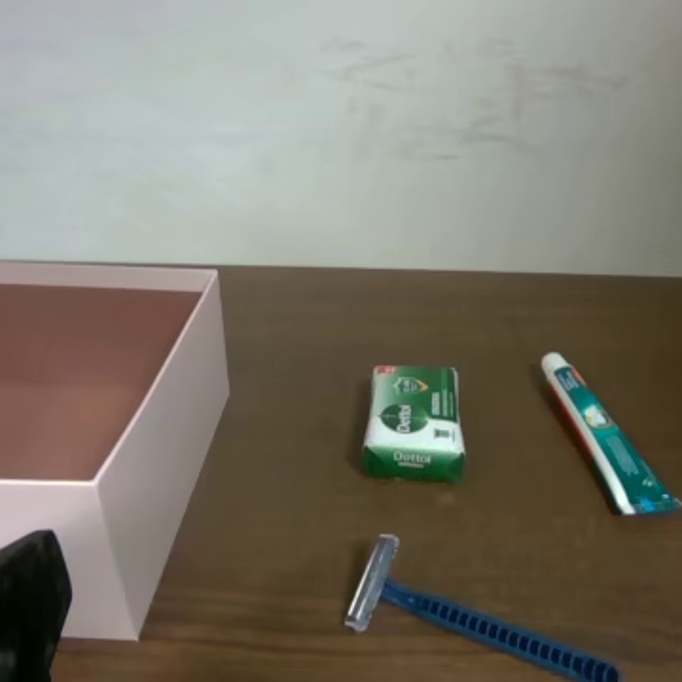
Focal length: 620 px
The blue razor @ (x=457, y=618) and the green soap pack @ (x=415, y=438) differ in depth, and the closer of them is the blue razor.
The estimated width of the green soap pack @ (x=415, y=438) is 2.1 inches.
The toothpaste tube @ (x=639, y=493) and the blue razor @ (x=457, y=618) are 5.2 inches apart.
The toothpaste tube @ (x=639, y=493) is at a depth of 13.2 inches.
